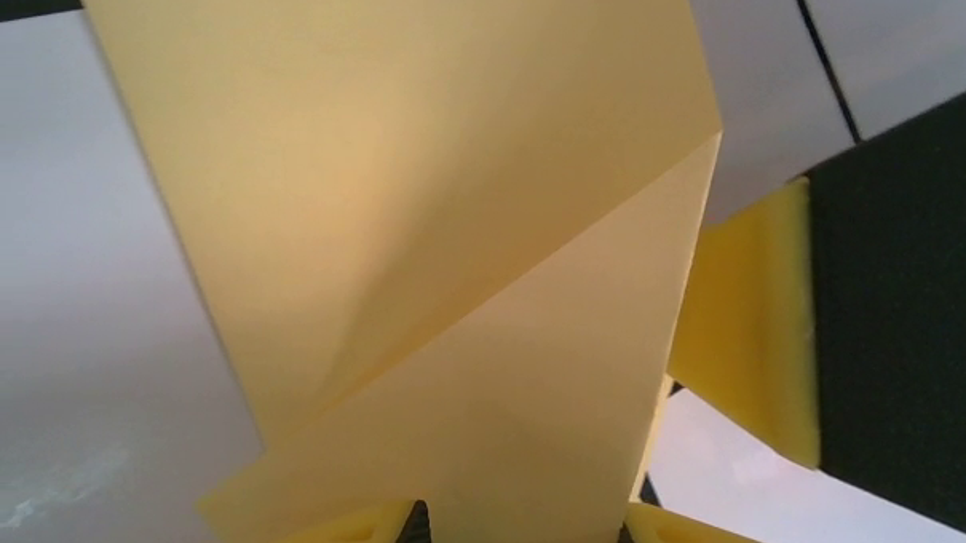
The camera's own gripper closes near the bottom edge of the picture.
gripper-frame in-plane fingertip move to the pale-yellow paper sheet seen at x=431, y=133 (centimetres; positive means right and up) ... [-2, 5]
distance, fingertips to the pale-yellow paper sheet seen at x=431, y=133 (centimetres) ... 7
